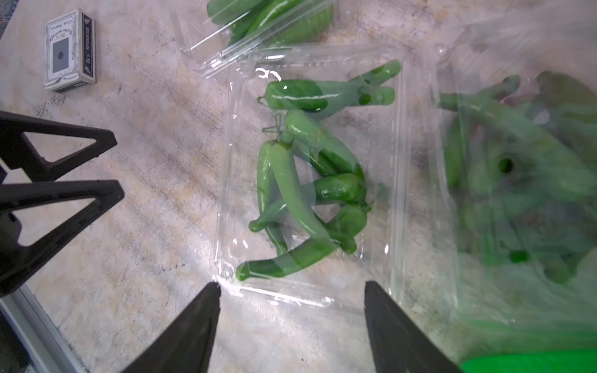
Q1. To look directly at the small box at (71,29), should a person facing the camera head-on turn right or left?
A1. right

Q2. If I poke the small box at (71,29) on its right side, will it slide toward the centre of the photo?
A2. no

